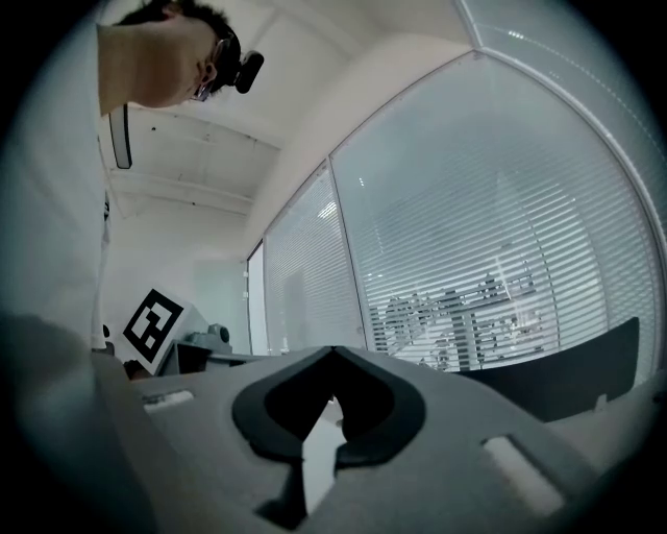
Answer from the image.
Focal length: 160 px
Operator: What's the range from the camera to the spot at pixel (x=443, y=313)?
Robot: 44.9 cm
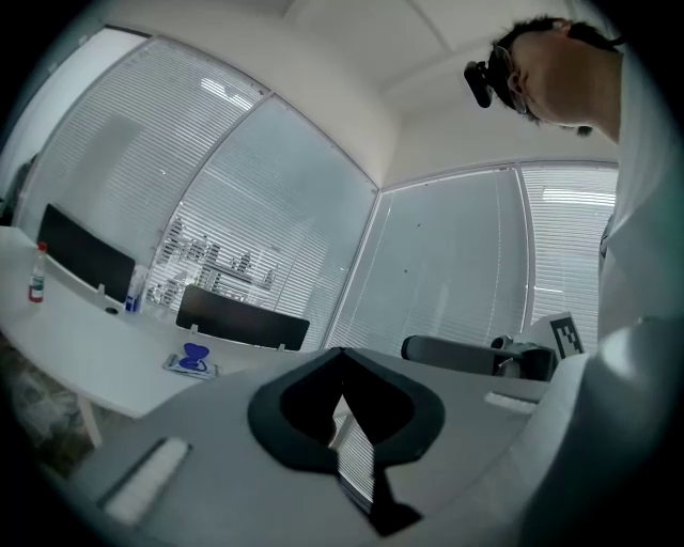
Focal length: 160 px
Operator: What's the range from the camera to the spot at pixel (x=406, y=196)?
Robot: 123.6 cm
